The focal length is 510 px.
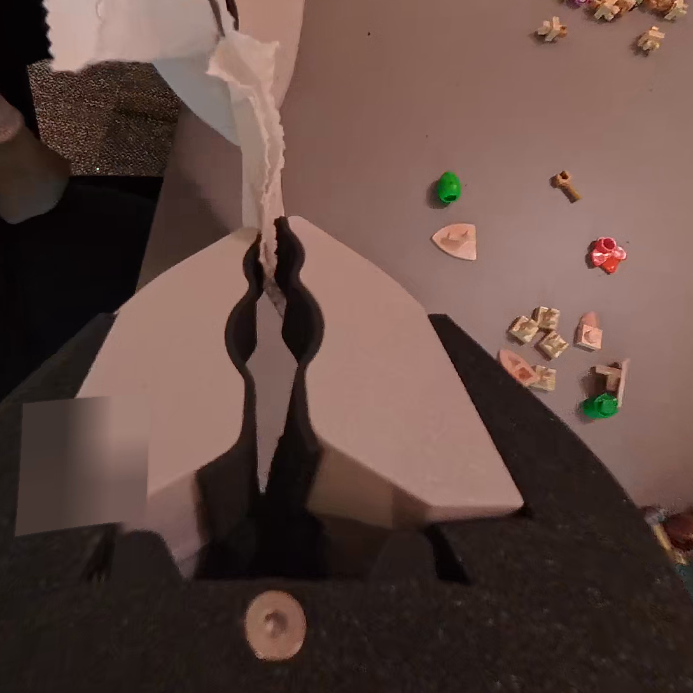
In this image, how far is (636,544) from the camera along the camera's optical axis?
0.228ft

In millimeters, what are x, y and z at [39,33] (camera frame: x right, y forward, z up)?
(-173, 244, 177)

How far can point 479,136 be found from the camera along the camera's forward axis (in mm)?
233

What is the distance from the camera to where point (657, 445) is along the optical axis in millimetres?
222

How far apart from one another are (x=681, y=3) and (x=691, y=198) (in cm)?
10.8

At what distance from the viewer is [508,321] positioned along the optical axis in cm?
21.9

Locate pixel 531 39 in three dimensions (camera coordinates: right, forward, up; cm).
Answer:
(9.1, 25.0, 15.6)

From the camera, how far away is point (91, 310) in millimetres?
311

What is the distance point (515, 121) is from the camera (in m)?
0.239

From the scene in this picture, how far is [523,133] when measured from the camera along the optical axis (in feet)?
0.783

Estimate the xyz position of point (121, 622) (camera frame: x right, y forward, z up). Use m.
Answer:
(-0.022, 0.051, -0.026)

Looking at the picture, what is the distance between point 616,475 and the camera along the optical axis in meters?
0.217

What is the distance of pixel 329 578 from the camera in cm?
18.7
